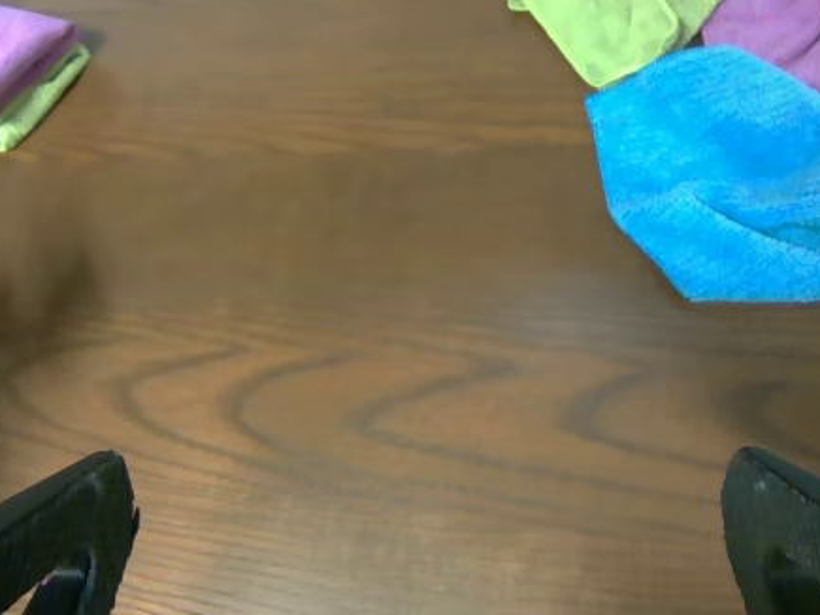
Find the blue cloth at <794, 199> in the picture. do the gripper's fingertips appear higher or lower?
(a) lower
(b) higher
(a) lower
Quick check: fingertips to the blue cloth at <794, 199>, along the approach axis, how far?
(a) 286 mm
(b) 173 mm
(a) 286 mm
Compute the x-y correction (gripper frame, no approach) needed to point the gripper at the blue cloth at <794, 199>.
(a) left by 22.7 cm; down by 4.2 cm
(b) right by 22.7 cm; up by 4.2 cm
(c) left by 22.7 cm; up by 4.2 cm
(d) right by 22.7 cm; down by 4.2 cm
(d) right by 22.7 cm; down by 4.2 cm
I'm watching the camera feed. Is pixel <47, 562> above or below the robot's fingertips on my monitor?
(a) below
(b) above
(a) below
